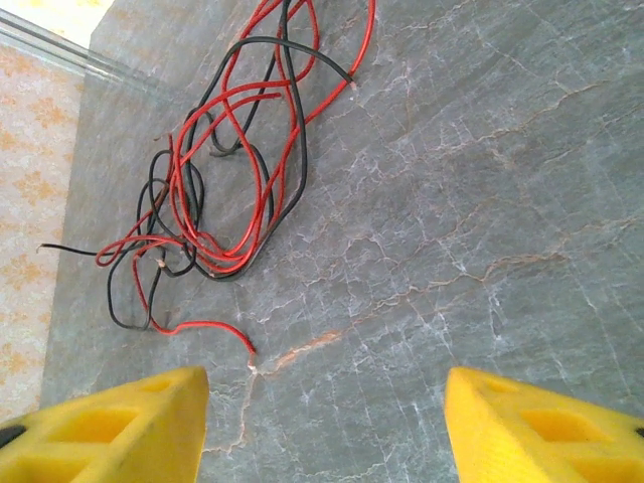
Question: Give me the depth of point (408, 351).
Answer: 177 mm

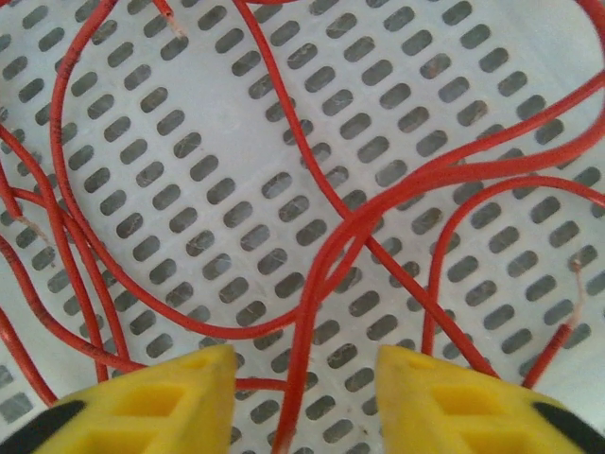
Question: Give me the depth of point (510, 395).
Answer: 66 mm

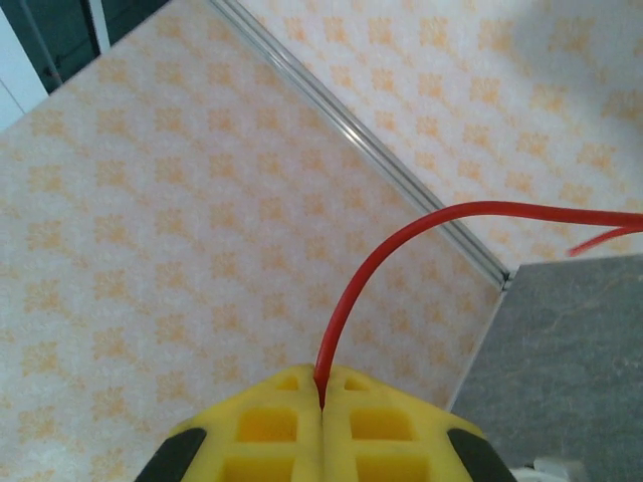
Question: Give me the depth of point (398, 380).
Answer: 834 mm

